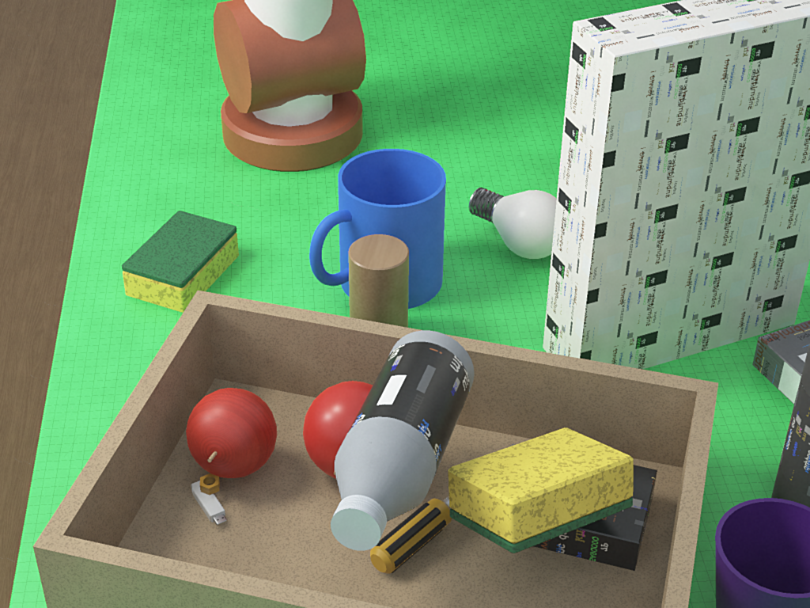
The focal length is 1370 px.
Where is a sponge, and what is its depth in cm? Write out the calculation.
Pixel: (540, 488)
Opposite edges: (454, 519), (632, 458)
Apparent span = sqrt((632 - 454)**2 + (519 - 458)**2) = 188 px
Actual span ~ 11.9 cm
Distance from the camera = focal length * actual span / apparent span = 1370 * 11.9 / 188 = 86.7 cm
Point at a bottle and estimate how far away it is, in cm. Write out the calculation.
Pixel: (399, 435)
Opposite edges: (354, 420), (439, 462)
Apparent span = sqrt((439 - 354)**2 + (462 - 420)**2) = 95 px
Actual span ~ 5.8 cm
Distance from the camera = focal length * actual span / apparent span = 1370 * 5.8 / 95 = 83.6 cm
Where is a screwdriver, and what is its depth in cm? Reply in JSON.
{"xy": [410, 535], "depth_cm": 89.3}
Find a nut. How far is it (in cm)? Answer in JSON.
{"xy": [207, 480], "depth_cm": 94.4}
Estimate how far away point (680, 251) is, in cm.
100.0
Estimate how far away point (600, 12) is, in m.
1.549
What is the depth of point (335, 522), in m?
0.787
